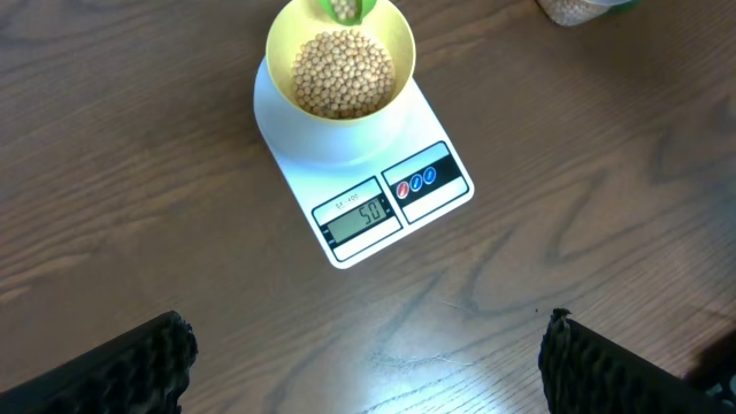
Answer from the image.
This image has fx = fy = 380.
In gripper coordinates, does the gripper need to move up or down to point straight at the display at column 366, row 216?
Go down.
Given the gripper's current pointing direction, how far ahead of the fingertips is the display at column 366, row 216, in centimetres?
That'd be 23.3 cm.
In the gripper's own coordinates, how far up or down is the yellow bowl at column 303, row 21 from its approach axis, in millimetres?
Shift 75 mm up.
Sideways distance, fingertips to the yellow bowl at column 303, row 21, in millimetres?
59 mm to the left, roughly.
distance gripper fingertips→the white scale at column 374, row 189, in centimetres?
Close to 25.3 cm.
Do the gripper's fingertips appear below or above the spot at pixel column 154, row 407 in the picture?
In the picture, the gripper's fingertips are above the spot at pixel column 154, row 407.
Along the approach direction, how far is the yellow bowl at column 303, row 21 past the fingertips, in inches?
About 11.3 in along the axis.
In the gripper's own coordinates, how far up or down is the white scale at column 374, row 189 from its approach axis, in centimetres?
Shift 6.4 cm down.
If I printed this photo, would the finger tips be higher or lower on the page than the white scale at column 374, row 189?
In the photo, the finger tips appear lower than the white scale at column 374, row 189.
